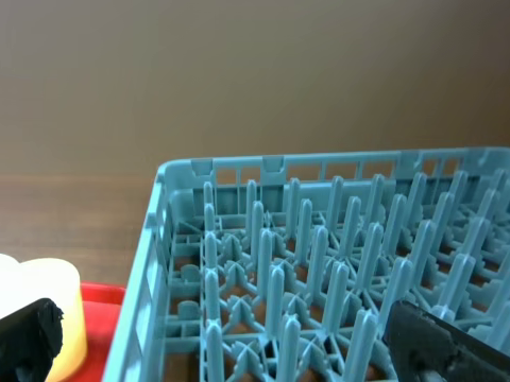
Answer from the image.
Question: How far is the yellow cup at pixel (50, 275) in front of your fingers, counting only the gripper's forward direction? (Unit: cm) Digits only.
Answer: 17.0

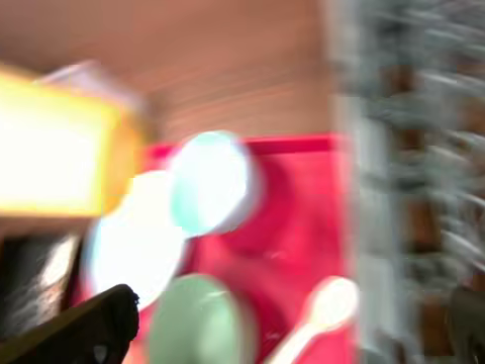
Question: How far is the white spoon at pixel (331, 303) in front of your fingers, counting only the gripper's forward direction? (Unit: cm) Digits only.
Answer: 14.2

